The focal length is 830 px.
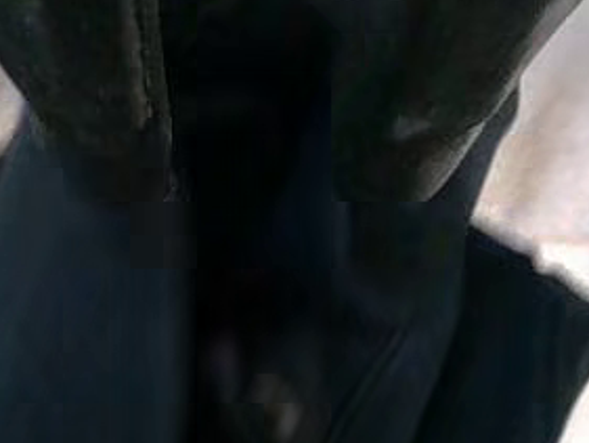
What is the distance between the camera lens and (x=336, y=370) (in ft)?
0.38

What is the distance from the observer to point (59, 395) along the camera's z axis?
9.6cm

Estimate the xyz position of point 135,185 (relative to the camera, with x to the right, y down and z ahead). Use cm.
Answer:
(-1.9, -0.4, 9.7)

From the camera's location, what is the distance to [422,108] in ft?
0.24

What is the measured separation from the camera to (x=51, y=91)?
2.72 inches

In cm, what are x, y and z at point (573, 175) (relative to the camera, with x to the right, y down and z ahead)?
(21.9, -3.7, 69.7)

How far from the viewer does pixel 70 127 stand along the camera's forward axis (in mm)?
76

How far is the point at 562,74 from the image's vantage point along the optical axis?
67.5 centimetres

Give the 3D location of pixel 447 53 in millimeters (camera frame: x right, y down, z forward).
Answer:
(12, -13, 68)

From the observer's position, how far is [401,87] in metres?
0.07

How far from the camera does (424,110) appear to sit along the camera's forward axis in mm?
74

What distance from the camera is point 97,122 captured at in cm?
7.6
